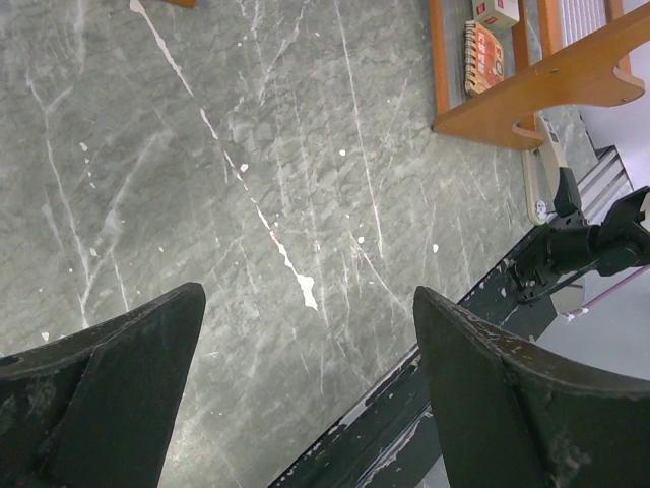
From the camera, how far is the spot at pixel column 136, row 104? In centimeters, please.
Somewhere near 32.9cm.
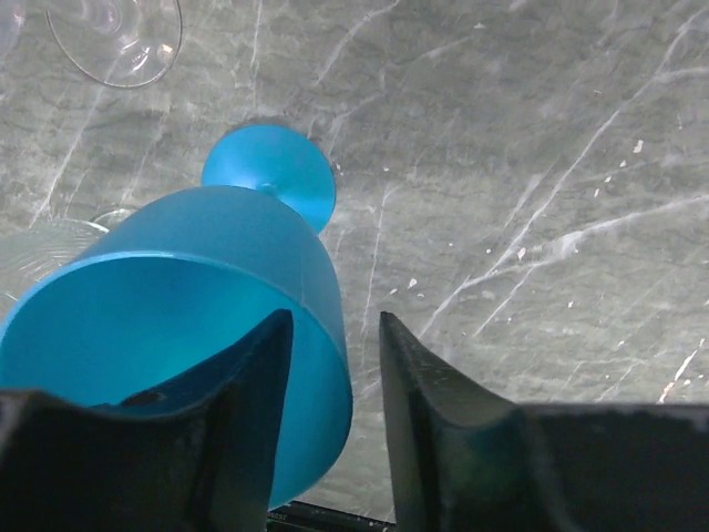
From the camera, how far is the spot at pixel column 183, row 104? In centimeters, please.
Somewhere near 23.4cm.
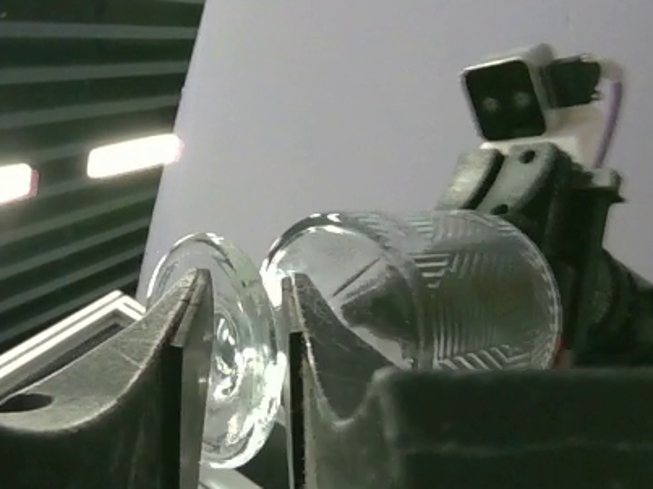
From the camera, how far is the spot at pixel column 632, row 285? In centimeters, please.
Somewhere near 33.0cm.
